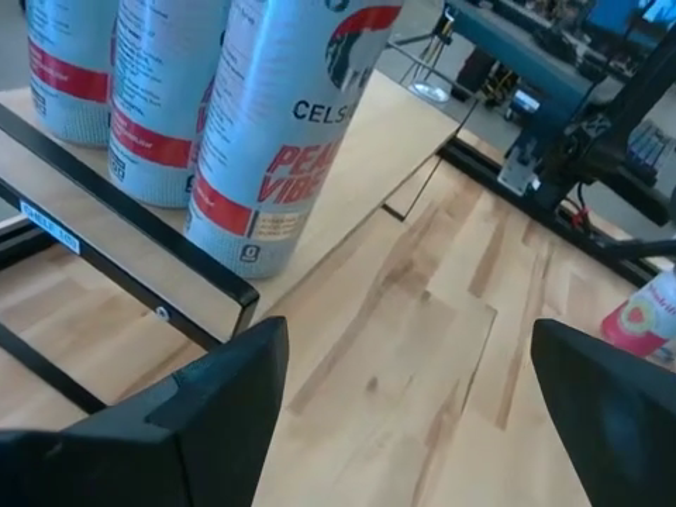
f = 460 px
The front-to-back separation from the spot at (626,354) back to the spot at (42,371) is 23.2 centimeters.
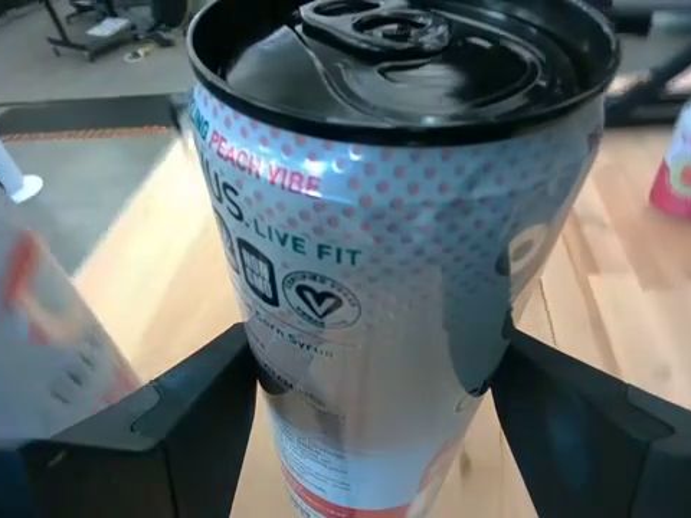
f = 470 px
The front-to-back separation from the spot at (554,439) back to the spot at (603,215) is 44.7 centimeters.
